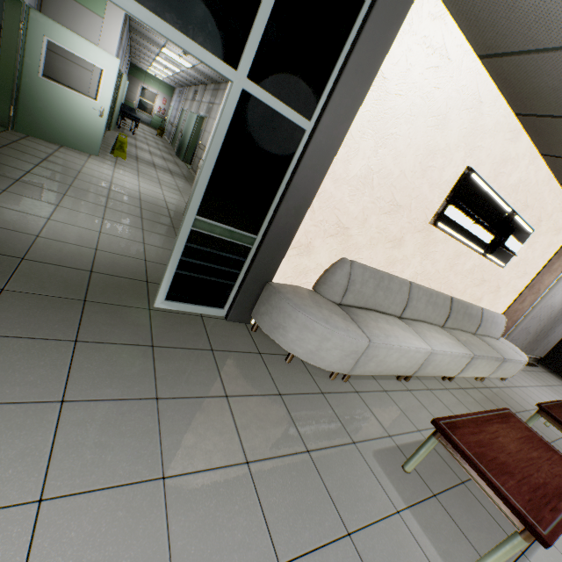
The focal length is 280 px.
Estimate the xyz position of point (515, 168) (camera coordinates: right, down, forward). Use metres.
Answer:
(3.11, -1.50, 3.72)

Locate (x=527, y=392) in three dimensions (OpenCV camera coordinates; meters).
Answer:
(5.07, 2.29, 5.78)

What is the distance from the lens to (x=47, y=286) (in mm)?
2268

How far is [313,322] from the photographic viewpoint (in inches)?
103

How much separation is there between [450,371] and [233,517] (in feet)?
12.1

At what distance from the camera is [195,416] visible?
6.08ft

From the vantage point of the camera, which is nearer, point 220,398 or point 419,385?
point 220,398

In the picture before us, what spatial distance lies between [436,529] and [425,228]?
3013 millimetres

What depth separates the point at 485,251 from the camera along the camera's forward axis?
172 inches

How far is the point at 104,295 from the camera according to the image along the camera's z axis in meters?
2.49

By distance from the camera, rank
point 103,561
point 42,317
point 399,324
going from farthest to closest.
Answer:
1. point 399,324
2. point 42,317
3. point 103,561

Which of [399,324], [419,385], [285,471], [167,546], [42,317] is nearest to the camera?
[167,546]

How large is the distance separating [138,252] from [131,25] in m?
9.19

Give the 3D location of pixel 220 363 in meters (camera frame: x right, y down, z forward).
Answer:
(-0.51, 0.71, 2.40)

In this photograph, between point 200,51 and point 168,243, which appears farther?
point 168,243

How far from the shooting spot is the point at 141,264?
3.23 meters

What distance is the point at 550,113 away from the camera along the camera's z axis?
2869 mm

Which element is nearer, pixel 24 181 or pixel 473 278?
pixel 24 181

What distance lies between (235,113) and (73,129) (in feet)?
19.1

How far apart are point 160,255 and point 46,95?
182 inches

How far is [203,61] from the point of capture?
1879 mm

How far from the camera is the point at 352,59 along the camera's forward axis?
2.18m

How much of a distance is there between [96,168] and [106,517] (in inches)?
251
